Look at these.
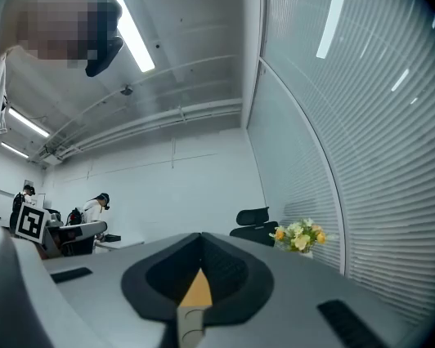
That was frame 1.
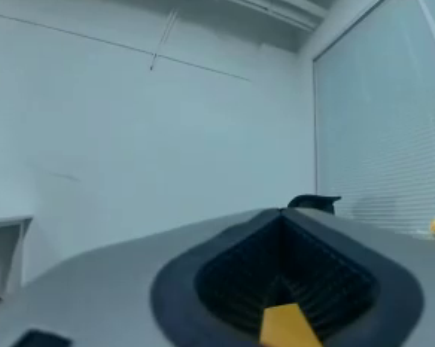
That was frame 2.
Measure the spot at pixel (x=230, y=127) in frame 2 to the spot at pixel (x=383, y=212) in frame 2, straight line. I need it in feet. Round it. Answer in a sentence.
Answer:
The distance is about 4 feet.
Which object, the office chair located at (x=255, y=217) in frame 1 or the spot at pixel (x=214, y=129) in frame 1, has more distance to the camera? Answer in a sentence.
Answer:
The spot at pixel (x=214, y=129) in frame 1 is the farther one.
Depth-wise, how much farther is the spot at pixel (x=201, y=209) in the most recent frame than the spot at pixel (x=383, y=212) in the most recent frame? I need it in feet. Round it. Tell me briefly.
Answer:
2 feet more distance.
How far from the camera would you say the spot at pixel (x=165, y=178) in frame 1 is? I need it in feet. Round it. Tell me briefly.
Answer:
7 feet from the camera.
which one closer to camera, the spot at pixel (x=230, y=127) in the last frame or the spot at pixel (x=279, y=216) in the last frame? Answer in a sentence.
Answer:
Pretty sure it's the spot at pixel (x=279, y=216) in the last frame.
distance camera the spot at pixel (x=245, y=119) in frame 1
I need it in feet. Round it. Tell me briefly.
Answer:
6 feet, roughly.
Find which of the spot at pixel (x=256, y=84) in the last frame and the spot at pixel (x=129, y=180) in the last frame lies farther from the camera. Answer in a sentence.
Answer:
The spot at pixel (x=256, y=84) in the last frame is further.
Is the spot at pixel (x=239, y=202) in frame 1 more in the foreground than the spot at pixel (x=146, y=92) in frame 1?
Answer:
yes
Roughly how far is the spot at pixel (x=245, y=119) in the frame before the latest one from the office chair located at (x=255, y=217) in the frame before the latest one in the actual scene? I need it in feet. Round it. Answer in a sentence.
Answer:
I'd say 5 feet.
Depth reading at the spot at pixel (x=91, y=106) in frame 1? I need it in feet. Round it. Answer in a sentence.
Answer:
It's about 4 feet away.
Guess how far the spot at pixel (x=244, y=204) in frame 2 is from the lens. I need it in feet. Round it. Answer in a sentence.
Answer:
It's roughly 6 feet from the lens.
